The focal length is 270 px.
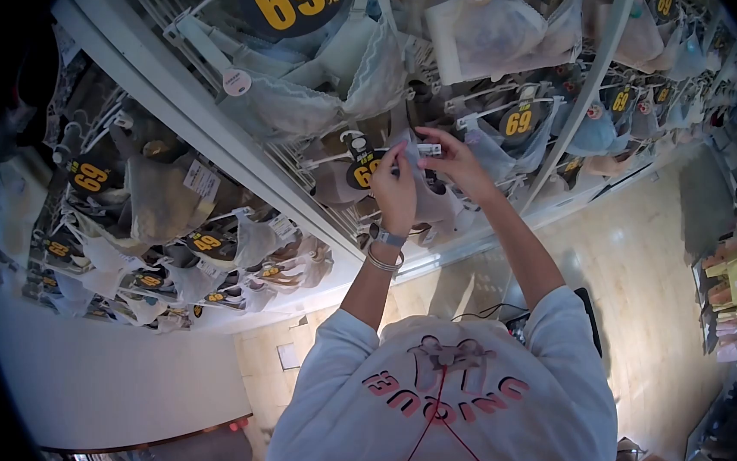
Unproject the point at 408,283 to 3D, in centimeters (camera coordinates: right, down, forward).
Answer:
(22.6, 30.1, 148.6)

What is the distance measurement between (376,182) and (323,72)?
7.24 inches

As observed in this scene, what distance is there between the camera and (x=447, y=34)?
10.38 inches

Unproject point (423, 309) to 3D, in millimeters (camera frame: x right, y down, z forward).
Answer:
(310, 449, 1446)

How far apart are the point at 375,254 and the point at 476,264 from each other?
1178 mm

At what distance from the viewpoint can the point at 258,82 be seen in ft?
0.831

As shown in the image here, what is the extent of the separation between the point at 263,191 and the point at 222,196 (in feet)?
3.763

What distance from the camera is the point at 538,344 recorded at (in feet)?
0.958

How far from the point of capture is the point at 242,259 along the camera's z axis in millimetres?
567

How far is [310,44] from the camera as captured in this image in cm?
31.7

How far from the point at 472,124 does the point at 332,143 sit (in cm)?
27.2

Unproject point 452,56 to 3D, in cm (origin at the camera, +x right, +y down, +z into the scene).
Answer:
(10.9, -23.8, 29.1)

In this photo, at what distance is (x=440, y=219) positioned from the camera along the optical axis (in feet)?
1.728

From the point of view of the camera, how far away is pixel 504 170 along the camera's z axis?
0.496m

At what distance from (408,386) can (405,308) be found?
120.9 centimetres

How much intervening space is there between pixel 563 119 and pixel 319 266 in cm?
87.8

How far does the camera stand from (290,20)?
7.12 inches

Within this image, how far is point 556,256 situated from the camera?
1.323m
